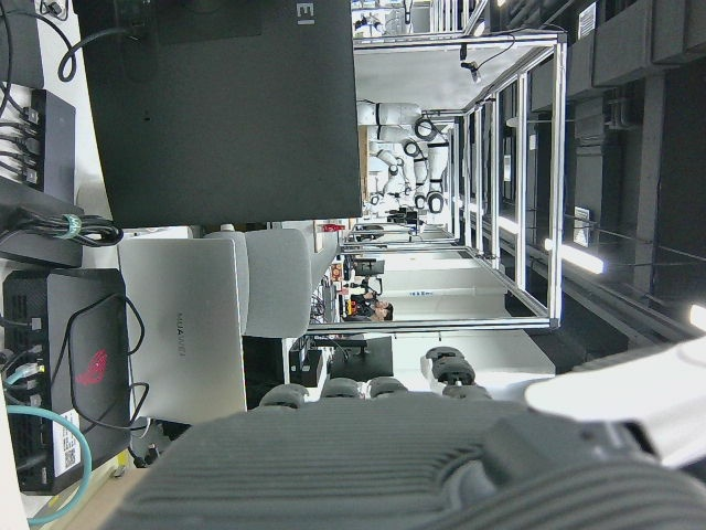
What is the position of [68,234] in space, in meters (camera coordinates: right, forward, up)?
(-0.332, 0.594, 0.040)

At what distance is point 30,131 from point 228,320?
35.4 cm

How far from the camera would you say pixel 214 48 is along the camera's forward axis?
0.63 m

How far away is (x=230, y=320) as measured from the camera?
2.547ft

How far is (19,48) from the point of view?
1.916 ft

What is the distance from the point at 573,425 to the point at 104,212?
2.577 ft

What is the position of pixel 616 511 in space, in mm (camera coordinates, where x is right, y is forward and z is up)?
(33, 65, -31)

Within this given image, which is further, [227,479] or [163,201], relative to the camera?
[163,201]

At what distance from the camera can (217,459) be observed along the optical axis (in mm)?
94

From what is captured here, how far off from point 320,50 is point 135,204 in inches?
12.65

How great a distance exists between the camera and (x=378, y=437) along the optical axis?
99 mm

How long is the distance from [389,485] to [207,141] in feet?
2.10

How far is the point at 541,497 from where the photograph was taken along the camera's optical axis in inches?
2.62

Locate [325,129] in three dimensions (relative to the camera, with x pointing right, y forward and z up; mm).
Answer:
(-36, 652, 177)

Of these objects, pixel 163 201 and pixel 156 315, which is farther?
pixel 156 315

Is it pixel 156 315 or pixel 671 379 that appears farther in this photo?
pixel 156 315

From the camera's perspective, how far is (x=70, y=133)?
2.178 feet

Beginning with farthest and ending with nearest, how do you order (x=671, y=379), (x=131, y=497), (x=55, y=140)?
(x=55, y=140) → (x=671, y=379) → (x=131, y=497)

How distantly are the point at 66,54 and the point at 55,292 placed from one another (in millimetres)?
292

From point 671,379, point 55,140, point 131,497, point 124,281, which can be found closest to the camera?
point 131,497

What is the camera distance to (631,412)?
217 millimetres

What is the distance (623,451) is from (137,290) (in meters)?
0.79

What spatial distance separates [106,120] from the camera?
2.171 ft
